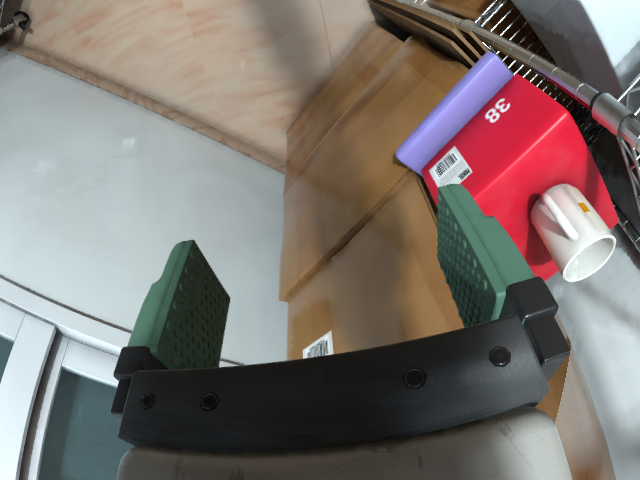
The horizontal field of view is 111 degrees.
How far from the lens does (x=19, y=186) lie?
57.2 centimetres

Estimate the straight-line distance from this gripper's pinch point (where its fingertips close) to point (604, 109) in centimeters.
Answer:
32.4

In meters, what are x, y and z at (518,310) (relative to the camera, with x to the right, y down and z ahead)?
(0.047, 0.017, 0.068)

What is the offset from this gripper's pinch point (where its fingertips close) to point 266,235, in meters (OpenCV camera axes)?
(-0.169, -0.018, 0.899)

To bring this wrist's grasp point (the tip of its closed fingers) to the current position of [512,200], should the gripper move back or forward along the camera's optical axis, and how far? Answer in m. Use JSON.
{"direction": "forward", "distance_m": 0.214}

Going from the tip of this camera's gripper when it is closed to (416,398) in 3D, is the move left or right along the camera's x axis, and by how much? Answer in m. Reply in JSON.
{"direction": "right", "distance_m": 0.017}

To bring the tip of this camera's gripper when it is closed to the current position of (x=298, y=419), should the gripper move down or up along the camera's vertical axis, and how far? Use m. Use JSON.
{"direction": "down", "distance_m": 0.031}

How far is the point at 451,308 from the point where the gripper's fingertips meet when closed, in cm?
25.7

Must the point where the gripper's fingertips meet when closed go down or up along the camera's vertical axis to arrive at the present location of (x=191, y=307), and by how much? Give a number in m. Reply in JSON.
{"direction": "down", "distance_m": 0.021}

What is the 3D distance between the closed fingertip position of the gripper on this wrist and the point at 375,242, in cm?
37.7

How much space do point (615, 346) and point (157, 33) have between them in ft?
5.237

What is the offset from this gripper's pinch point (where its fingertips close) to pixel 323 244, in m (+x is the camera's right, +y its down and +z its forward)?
(0.006, 0.005, 0.488)

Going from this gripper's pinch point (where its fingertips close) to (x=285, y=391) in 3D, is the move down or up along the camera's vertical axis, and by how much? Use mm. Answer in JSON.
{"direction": "down", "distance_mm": 27}

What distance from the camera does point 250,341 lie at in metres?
0.759

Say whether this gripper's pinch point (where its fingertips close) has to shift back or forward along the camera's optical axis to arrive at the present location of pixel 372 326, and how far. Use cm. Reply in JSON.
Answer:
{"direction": "forward", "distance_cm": 30.1}

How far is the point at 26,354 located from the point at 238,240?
64.8 centimetres

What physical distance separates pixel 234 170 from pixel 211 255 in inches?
16.13

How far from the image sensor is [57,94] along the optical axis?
0.801m

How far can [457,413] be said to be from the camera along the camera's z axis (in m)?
0.050

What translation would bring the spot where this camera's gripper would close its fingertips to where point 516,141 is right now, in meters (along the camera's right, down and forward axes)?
(0.219, -0.114, 0.180)
